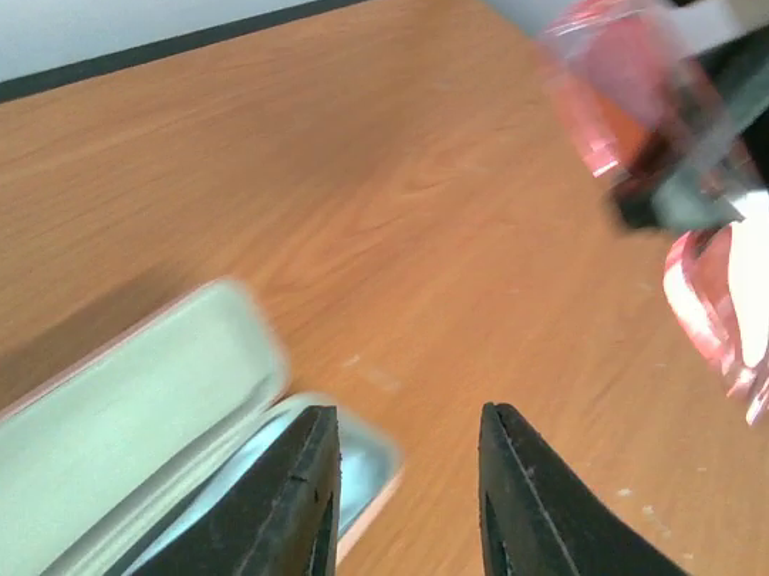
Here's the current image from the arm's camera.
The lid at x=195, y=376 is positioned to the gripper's left.
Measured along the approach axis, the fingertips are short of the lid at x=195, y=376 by 5 in.
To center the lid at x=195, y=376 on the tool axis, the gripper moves 4 in left and 4 in down.
